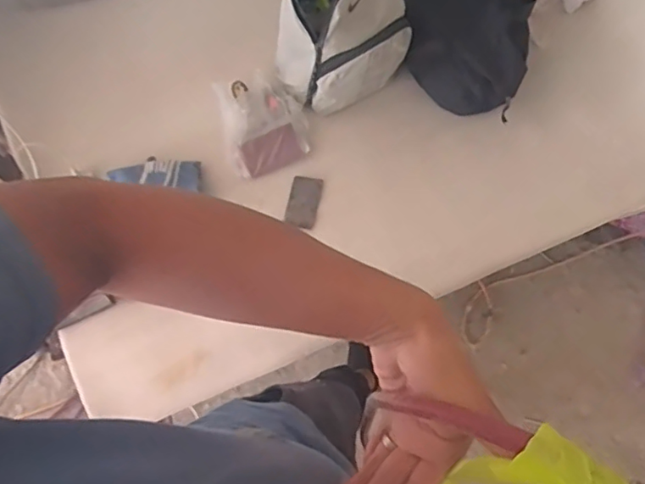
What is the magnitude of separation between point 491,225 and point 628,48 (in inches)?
17.65

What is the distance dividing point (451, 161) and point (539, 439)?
2.896ft

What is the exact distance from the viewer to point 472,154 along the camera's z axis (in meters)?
1.070

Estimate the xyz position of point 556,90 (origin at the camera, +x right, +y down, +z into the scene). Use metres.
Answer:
(0.485, -0.314, 1.071)

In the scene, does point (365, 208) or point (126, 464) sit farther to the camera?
point (365, 208)

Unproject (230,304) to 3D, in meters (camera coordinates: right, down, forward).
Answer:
(-0.065, 0.045, 0.399)

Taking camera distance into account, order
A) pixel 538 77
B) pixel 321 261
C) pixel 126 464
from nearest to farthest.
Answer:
pixel 126 464, pixel 321 261, pixel 538 77

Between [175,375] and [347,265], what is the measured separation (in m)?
0.694

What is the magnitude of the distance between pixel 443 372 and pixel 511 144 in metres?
0.805

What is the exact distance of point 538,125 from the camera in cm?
106.6

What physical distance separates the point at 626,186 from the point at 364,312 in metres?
0.816

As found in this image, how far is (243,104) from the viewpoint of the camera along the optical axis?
1.132m

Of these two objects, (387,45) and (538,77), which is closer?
(387,45)

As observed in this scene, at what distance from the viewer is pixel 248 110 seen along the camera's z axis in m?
1.110

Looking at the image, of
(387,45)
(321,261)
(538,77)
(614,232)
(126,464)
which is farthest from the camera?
(614,232)

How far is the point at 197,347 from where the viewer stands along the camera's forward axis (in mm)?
995

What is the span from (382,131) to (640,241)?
81.3 centimetres

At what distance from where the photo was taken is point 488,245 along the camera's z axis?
3.312 ft

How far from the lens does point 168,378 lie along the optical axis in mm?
989

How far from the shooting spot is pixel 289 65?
3.539ft

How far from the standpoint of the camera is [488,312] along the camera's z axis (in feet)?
4.498

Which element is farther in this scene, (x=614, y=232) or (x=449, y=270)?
(x=614, y=232)

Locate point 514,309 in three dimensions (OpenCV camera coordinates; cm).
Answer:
(49.8, 17.5, 136.4)
